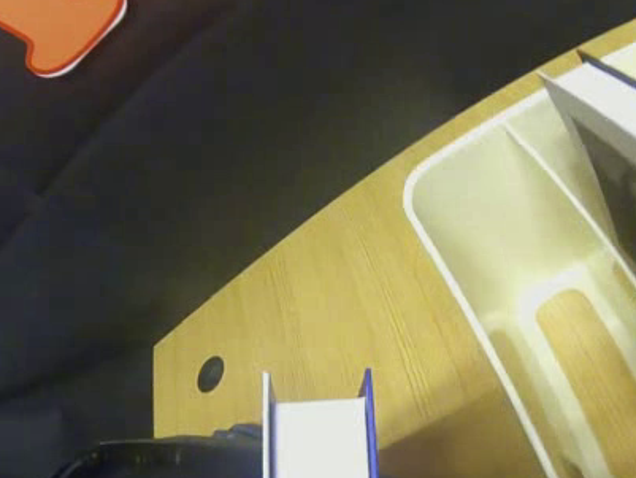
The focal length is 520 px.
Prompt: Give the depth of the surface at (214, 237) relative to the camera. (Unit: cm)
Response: 66.8

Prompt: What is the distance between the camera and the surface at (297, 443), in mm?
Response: 142

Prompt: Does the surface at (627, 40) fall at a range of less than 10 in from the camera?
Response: No

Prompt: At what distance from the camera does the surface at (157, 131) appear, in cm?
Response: 52.9

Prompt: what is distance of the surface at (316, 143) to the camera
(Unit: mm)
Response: 608

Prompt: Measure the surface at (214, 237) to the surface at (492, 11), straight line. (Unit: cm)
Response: 47.6

